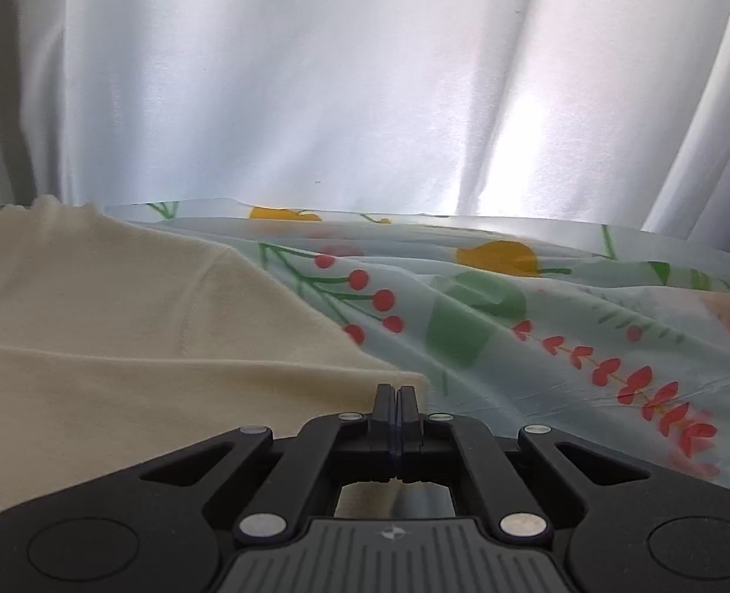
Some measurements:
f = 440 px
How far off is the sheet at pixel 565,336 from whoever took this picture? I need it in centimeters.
About 22.2 centimeters.
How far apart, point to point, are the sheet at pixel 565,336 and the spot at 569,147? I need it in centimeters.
About 17.4 centimeters.
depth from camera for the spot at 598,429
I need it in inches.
About 6.9 inches.
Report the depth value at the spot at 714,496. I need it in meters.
About 0.049 meters.
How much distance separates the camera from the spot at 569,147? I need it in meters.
About 0.309 meters.
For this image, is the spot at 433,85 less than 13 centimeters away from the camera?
No.
